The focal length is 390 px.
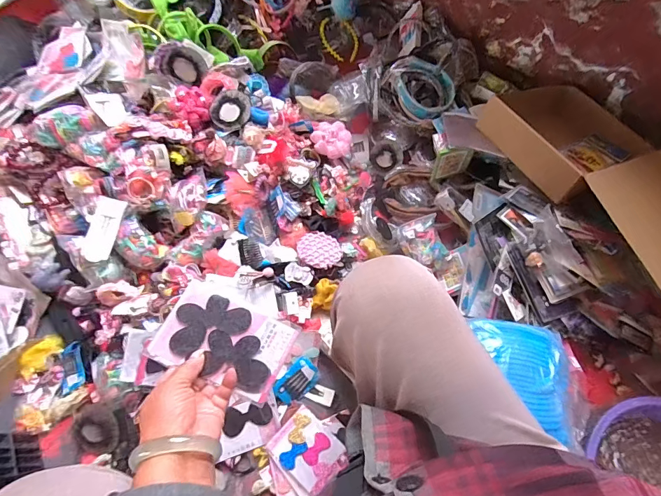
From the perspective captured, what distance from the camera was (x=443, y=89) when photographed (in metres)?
0.978

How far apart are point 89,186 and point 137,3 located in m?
0.500

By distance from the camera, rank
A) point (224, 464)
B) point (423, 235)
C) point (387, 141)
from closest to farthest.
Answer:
point (224, 464)
point (423, 235)
point (387, 141)

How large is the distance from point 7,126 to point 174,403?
3.034ft

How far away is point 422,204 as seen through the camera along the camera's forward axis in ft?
3.075

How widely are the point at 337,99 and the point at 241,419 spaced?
0.823 meters

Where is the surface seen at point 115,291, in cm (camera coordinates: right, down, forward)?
(-43.9, 8.9, 86.1)

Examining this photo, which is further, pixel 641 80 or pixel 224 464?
pixel 641 80

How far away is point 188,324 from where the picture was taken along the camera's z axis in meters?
0.464

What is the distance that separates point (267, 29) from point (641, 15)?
35.95 inches

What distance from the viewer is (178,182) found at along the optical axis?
0.914 m

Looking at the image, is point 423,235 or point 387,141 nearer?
point 423,235

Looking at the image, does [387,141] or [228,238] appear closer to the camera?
[228,238]

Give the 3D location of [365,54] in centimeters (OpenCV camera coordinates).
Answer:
(10.7, -57.2, 115.6)

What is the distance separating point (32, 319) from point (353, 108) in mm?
868

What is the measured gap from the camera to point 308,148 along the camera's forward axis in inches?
38.63

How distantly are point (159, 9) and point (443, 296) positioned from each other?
0.951 m

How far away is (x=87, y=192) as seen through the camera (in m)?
0.868

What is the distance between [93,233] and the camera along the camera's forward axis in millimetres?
870

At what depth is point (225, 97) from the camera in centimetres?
94.5

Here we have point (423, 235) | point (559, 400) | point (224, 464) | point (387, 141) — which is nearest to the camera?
point (559, 400)

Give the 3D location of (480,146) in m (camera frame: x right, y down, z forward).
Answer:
(0.350, -0.234, 0.875)

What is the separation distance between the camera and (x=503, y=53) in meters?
1.080
